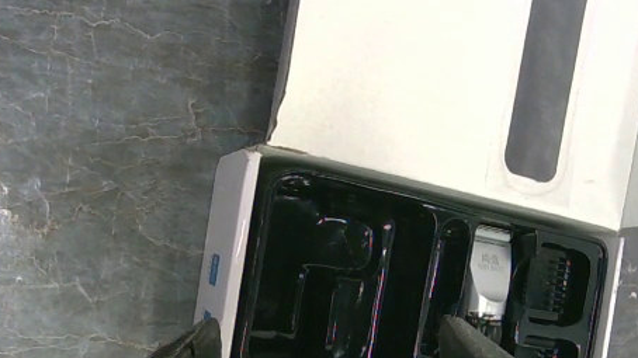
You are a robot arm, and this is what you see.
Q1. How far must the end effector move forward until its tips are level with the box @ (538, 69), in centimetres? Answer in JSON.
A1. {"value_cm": 21.0}

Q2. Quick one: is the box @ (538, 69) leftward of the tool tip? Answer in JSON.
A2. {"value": false}

